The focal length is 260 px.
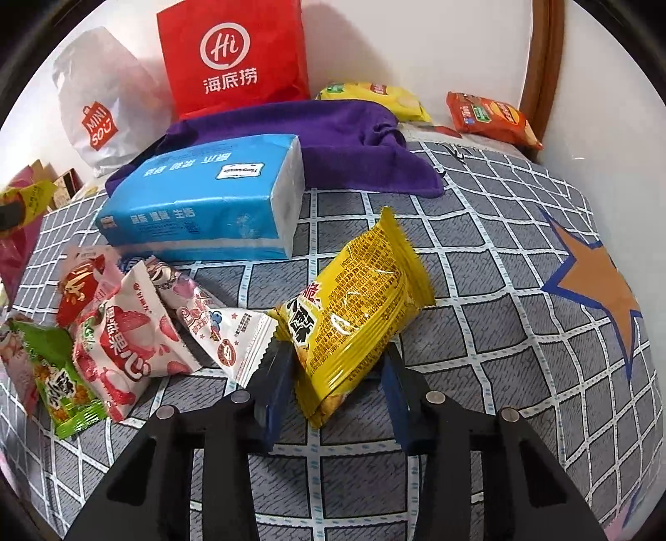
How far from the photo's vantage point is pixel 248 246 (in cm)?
14.9

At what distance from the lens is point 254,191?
4.75 inches

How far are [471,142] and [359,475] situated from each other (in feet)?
1.411

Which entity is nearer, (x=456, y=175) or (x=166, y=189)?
(x=166, y=189)

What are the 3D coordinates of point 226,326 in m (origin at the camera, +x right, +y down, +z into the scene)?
(-0.053, 0.021, 0.113)

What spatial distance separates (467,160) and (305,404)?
0.984 ft

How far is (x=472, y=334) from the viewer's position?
128 millimetres

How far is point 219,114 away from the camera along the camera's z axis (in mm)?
314

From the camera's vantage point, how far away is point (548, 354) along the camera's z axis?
0.112 metres

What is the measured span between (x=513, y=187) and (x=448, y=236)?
0.488 feet

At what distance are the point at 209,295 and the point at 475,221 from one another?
198 mm

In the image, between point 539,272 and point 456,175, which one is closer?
point 539,272

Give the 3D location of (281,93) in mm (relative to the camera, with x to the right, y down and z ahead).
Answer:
(-86, -286, 302)

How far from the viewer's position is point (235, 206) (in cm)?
12.2

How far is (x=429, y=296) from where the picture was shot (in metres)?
0.099

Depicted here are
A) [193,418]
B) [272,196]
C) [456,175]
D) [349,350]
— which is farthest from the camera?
[456,175]

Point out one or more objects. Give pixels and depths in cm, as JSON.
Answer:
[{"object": "yellow snack bag", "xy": [358, 316], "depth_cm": 9.0}, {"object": "cover", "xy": [500, 333], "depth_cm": 12.6}, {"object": "blue tissue pack", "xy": [208, 200], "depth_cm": 12.0}, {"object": "purple towel", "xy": [333, 137], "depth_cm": 27.7}]

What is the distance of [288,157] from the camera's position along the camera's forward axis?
0.470ft
